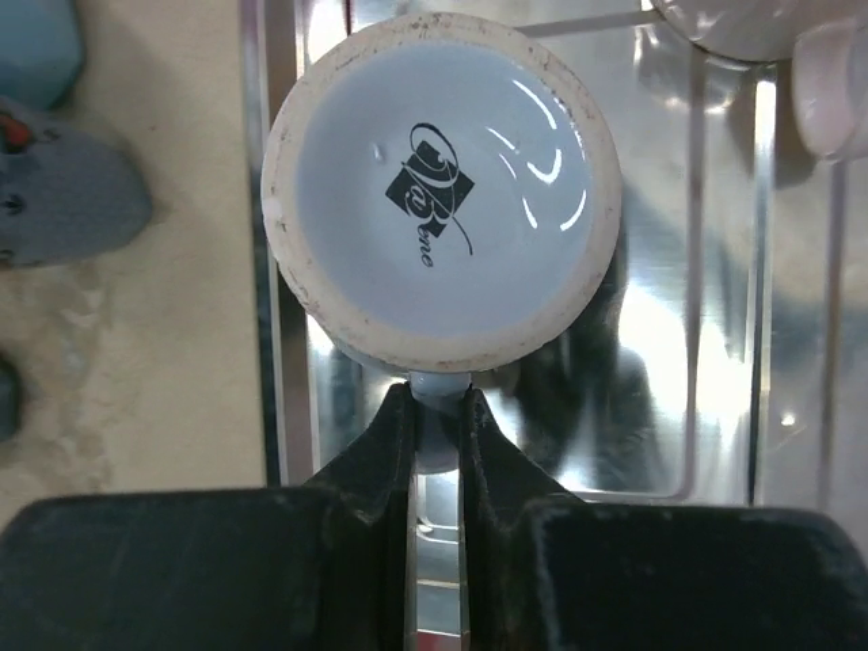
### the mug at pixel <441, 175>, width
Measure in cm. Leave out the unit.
6.5

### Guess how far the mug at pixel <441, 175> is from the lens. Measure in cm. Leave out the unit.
10.0

